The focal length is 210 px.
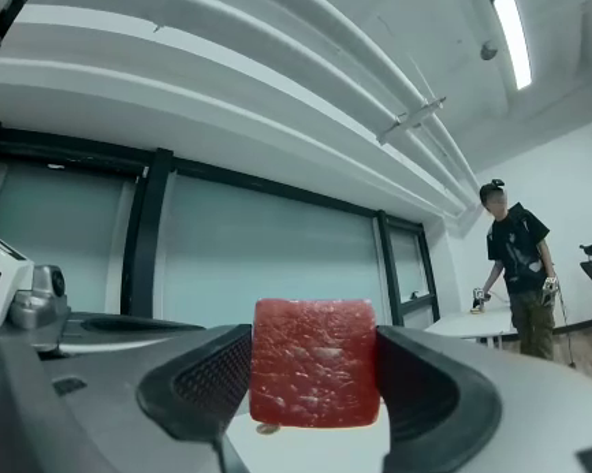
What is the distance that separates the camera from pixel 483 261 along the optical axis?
2322 millimetres

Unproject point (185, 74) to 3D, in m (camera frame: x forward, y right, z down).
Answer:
(0.681, -0.482, -0.680)

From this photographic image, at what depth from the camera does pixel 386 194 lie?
1.43m

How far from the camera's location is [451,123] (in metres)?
2.40

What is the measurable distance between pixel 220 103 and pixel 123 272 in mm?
806

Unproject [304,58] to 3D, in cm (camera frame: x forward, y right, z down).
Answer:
(66.0, 2.3, -71.0)

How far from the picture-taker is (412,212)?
1856 mm

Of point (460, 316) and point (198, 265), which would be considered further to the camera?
point (460, 316)

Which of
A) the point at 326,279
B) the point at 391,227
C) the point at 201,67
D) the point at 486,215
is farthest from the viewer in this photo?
the point at 486,215

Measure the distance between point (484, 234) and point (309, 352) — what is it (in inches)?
139.36

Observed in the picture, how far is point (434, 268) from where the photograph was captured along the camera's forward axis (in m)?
2.10

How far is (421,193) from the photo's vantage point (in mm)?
1926

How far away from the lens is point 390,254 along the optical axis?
1633 millimetres

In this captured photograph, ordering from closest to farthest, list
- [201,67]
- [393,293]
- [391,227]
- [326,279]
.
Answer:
[201,67]
[326,279]
[393,293]
[391,227]

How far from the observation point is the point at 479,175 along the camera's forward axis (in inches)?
95.24

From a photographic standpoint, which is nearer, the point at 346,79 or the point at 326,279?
the point at 346,79

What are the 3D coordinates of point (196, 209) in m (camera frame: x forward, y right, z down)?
(0.952, -0.486, -0.126)

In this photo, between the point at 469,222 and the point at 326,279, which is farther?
the point at 469,222

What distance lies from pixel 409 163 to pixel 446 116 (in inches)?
71.10

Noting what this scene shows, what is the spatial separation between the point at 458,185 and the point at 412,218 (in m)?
0.64

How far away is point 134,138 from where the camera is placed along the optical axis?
717 mm

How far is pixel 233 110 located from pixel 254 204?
513 millimetres

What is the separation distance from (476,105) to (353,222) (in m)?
2.79
